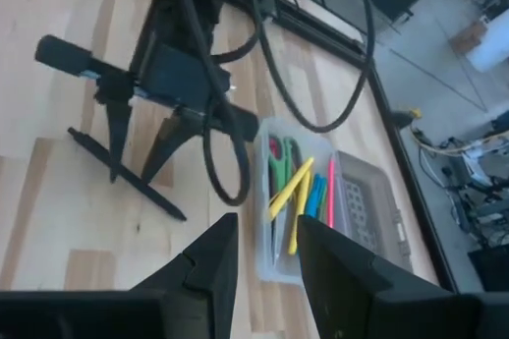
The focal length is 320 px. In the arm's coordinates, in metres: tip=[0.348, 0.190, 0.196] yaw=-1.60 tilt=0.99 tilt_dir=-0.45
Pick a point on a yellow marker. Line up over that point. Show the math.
Yellow marker: pixel (304, 188)
Where the gripper would land: (115, 298)
Gap right in the image ~ 0.213 m
Gap up in the image ~ 0.153 m
Image right, in the arm's axes = (cos(yaw), sin(yaw)) = (cos(-1.60), sin(-1.60)) = (-0.029, -1.000)
Image up, in the arm's axes = (-sin(yaw), cos(yaw)) = (1.000, -0.029)
Move = gap right * image right + gap up * image up = 0.213 * (-0.029, -1.000) + 0.153 * (1.000, -0.029) = (0.147, -0.217) m
Goal = tip + move = (0.348, 0.190) + (0.147, -0.217) = (0.495, -0.027) m
Distance to move = sqrt(0.147**2 + (-0.217)**2) = 0.262 m
Lined up already (within 0.02 m)? 0.262 >= 0.02, so no
